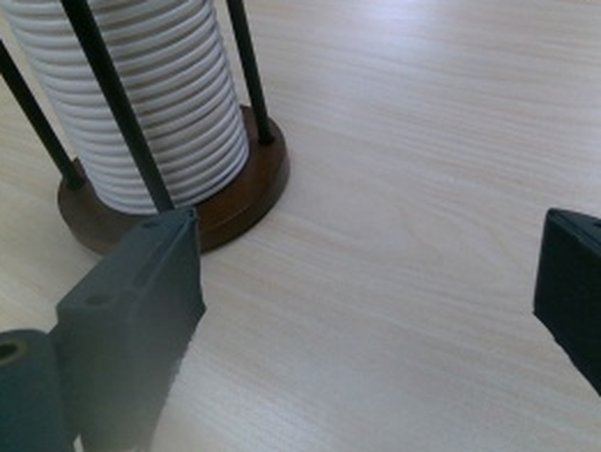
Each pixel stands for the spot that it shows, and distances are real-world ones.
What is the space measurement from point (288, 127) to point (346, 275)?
104 millimetres

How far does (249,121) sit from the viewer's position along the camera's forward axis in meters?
0.251

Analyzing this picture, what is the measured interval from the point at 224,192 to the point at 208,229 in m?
0.021

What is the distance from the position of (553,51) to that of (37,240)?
0.972ft

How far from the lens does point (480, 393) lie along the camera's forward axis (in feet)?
0.512

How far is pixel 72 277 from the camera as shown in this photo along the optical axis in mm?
213

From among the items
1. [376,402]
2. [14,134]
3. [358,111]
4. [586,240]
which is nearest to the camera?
[586,240]

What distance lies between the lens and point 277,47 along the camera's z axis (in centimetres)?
33.2

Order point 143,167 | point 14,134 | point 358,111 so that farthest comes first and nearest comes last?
1. point 14,134
2. point 358,111
3. point 143,167

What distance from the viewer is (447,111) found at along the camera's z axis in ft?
0.851

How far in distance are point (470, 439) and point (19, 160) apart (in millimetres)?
260

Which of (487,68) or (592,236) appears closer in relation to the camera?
(592,236)

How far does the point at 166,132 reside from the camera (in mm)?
189

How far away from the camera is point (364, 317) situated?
7.11 inches

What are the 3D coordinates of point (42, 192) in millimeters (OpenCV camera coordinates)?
(-129, -17, 255)

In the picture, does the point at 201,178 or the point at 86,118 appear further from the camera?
the point at 201,178

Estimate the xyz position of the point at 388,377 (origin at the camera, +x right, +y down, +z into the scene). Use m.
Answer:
(0.029, 0.049, 0.164)

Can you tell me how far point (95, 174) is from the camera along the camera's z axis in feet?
0.676

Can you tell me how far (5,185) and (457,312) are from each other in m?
0.230

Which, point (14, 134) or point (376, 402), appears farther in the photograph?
point (14, 134)

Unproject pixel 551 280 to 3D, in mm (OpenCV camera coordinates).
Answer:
(47, 10, 92)

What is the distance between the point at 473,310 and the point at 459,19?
23.3cm

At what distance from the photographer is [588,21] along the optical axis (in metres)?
0.307
